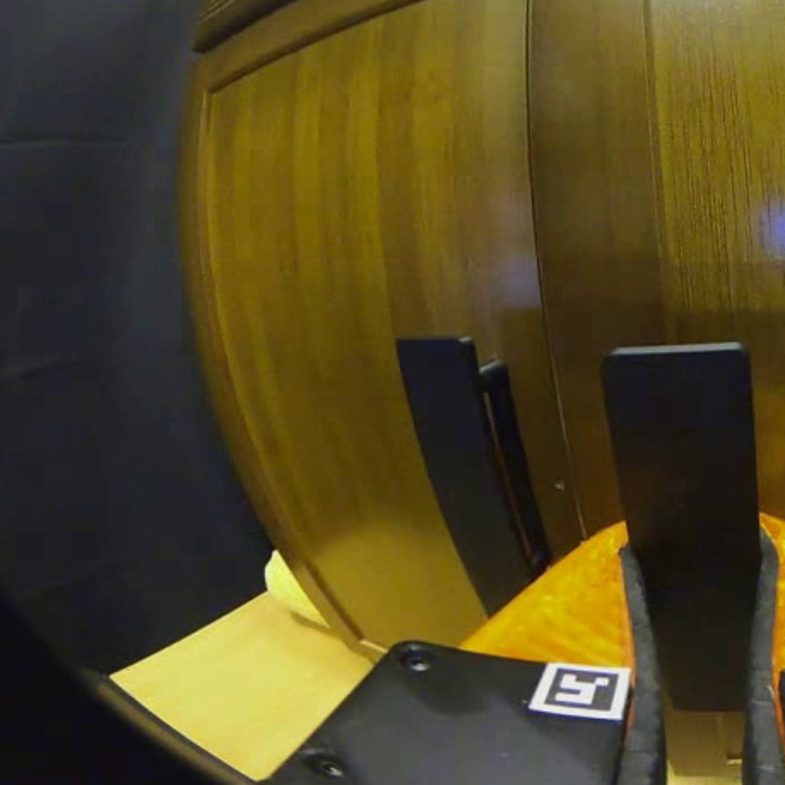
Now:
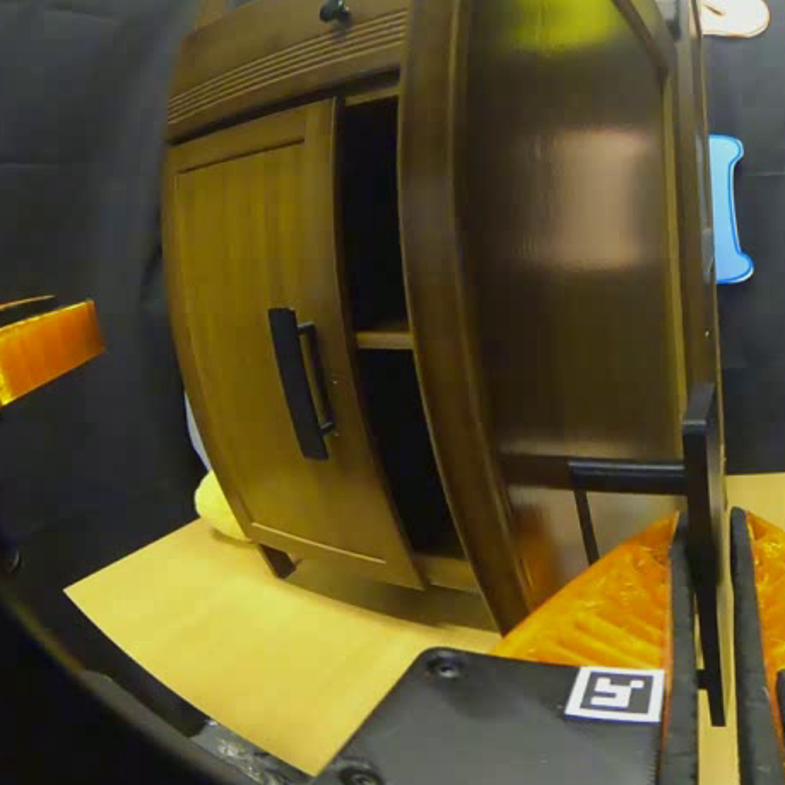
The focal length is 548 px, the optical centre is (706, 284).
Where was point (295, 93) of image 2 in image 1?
out of view
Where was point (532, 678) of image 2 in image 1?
on the gripper
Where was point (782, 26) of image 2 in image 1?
out of view
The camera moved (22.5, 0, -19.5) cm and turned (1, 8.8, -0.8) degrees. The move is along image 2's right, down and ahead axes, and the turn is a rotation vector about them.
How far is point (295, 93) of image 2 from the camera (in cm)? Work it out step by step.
Match in image 1: out of view, so can't triangulate
Depth ≈ 34.5 cm
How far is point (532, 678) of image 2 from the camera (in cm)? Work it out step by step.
Match in image 1: it moves with the camera, so can't triangulate
Depth ≈ 6.0 cm
